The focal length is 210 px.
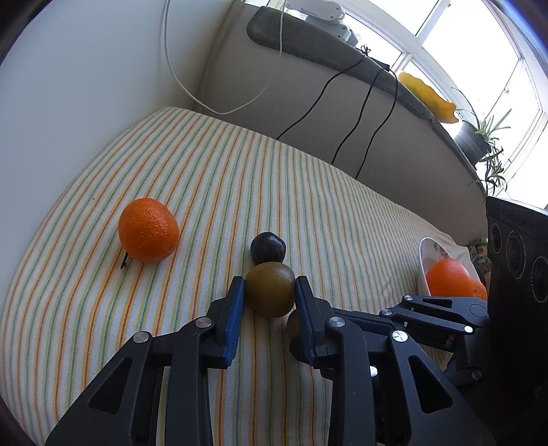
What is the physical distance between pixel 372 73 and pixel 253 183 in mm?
343

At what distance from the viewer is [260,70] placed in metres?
0.31

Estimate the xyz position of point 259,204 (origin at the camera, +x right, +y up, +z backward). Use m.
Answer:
(-0.010, 0.020, -0.183)

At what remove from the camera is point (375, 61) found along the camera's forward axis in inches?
12.55

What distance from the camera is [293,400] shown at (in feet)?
0.31

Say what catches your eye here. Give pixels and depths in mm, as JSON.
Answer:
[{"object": "dark plum", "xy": [267, 247], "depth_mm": 137}, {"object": "tangerine", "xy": [148, 234], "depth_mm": 92}, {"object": "white floral bowl", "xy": [432, 252], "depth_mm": 242}, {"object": "striped cloth", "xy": [308, 192], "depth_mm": 227}, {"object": "olive-green round fruit", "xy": [271, 289], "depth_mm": 109}]

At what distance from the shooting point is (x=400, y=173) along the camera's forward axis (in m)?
0.45

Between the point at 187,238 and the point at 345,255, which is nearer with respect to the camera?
the point at 187,238

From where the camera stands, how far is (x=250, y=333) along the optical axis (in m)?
0.11

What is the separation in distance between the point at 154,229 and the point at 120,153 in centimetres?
11.6

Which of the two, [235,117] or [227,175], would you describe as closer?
[227,175]

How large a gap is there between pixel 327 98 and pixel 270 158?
0.22 meters

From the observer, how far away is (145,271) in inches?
4.24

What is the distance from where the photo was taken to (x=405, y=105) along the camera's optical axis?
325 mm

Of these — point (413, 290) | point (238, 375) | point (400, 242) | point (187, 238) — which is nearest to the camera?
point (238, 375)

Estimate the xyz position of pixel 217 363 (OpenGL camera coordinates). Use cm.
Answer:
(-2.0, -5.0, -6.4)

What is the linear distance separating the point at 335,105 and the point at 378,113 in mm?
96

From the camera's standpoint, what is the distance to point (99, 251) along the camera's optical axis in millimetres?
98
